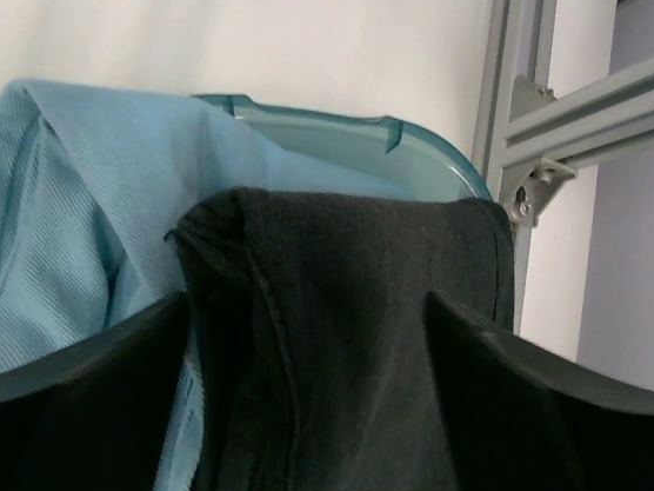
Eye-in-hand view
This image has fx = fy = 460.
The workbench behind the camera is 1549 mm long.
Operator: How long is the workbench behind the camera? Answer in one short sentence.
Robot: The workbench is 1549 mm long.
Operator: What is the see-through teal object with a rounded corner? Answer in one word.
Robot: Tub
Operator: What's the camera's distance to the spot at <366, 246>? Round it.
Robot: Maybe 17 cm.
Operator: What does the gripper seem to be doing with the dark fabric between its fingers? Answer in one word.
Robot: Grasping
Operator: Has point <378, 103> got more than 20 cm of space between it and the camera?
Robot: yes
Operator: distance from the light-blue cloth at <73, 211> to the spot at <366, 246>? Round it.
Robot: About 11 cm, straight-line.
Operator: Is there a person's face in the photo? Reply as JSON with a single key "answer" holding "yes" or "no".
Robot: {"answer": "no"}
